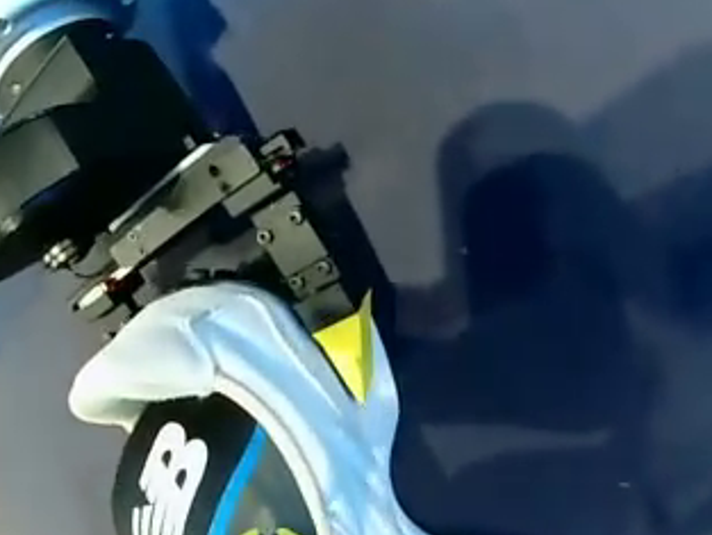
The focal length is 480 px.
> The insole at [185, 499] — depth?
About 5.0 inches from the camera.
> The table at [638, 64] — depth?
About 7.0 inches from the camera.
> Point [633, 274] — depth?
About 7.3 inches from the camera.
